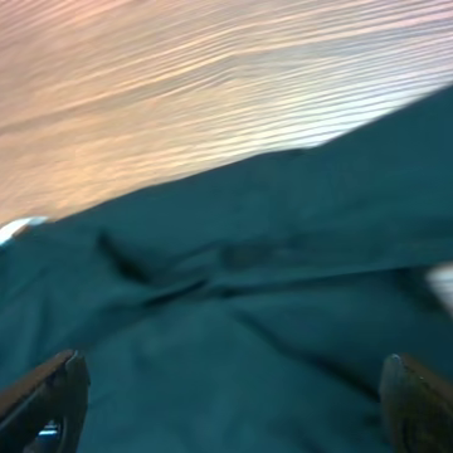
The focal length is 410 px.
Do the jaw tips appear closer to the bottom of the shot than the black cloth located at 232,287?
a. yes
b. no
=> a.
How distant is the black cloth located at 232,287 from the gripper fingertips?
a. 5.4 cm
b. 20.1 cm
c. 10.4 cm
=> b.
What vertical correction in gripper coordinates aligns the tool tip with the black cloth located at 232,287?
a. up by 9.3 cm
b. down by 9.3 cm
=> b.
